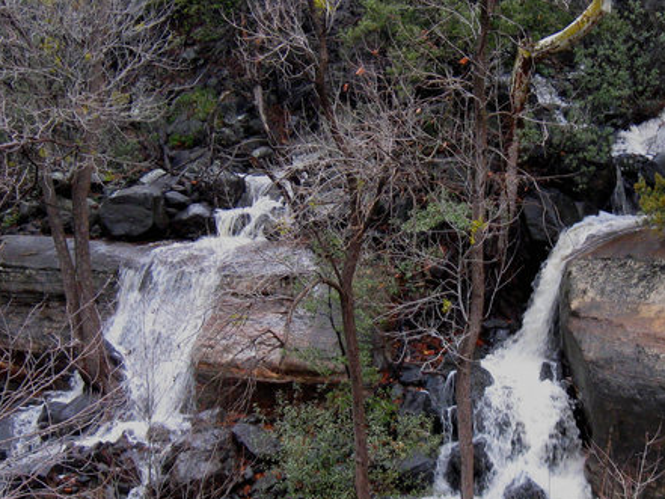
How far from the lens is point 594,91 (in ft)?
49.5

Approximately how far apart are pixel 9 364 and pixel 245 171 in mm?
13145

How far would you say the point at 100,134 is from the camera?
52.5 ft

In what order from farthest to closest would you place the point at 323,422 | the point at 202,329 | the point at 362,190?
1. the point at 202,329
2. the point at 323,422
3. the point at 362,190

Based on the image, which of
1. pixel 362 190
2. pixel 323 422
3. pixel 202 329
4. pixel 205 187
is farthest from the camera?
pixel 205 187

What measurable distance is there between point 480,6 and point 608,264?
4.31m

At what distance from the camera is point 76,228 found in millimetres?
15820

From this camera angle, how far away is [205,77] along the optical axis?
22.2 metres

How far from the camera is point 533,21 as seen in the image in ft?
46.3

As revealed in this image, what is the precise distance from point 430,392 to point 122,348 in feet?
18.0

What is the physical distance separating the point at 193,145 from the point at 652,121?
32.4 ft

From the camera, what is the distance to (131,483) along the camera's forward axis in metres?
13.2

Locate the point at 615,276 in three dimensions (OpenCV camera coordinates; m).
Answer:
(3.68, 0.35, 11.87)

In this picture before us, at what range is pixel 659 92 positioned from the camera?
15971 mm

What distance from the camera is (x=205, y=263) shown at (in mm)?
15955

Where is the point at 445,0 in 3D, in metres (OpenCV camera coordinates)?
(1.75, -3.84, 14.36)

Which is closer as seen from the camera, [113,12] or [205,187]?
[113,12]

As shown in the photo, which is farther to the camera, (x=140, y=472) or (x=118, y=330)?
(x=118, y=330)

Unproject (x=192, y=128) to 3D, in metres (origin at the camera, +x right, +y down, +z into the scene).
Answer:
(-3.06, -2.65, 20.97)

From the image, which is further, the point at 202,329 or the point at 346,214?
the point at 202,329

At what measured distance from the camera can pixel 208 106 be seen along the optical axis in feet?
68.0

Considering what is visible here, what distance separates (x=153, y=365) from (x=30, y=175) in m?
7.28

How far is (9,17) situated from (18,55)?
0.84 meters
